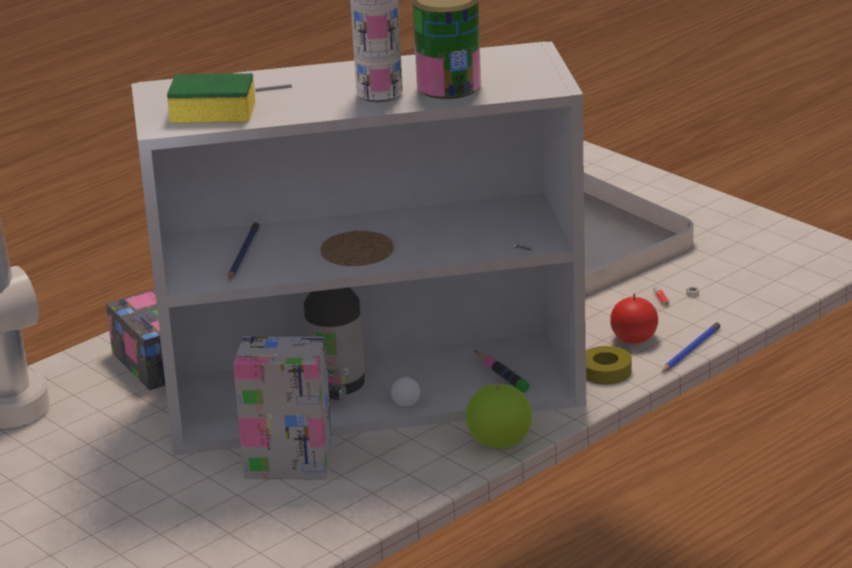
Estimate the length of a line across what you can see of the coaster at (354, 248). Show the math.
Physical size ~ 8.5 cm
Edge pixels: (320, 248), (392, 248)
Apparent size = 392 - 320 = 72 px
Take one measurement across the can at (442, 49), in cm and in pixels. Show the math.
Physical size ~ 7.3 cm
Edge pixels: (415, 50), (480, 48)
Apparent size = sqrt((480 - 415)**2 + (50 - 48)**2) = 65 px
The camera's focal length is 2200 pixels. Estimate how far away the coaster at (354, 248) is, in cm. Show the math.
Depth = focal length * physical size / apparent size = 2200 * 8.5 / 72 = 259.7 cm
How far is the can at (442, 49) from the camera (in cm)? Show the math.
Depth = focal length * physical size / apparent size = 2200 * 7.3 / 65 = 247.1 cm
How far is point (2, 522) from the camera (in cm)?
249.2
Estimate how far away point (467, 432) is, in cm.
262.0
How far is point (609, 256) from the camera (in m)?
3.01
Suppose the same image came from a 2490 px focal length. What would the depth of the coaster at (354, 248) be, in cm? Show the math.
Depth = focal length * physical size / apparent size = 2490 * 8.5 / 72 = 294.0 cm
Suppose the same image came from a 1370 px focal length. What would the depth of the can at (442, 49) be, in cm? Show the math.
Depth = focal length * physical size / apparent size = 1370 * 7.3 / 65 = 153.9 cm
